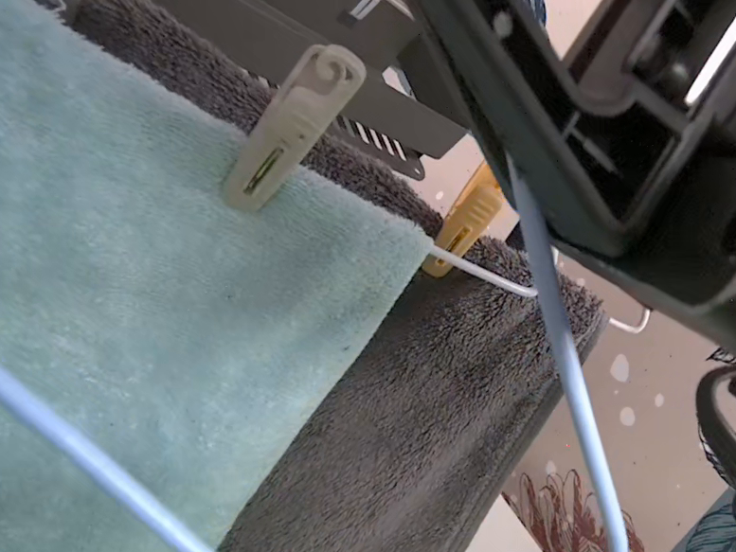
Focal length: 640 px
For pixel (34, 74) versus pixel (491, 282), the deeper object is pixel (491, 282).
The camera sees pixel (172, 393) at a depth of 10.8 in.
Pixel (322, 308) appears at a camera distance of 10.1 in.
